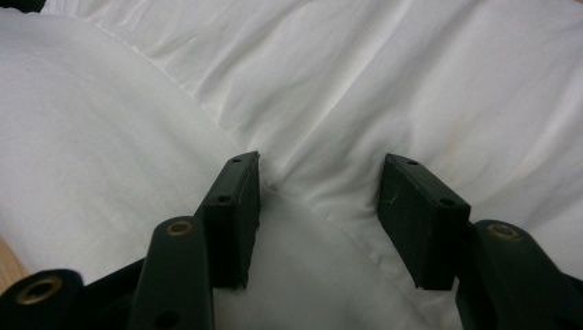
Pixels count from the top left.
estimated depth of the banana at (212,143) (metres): Not in this picture.
the cloth at (344,68) z-depth (metres): 0.117
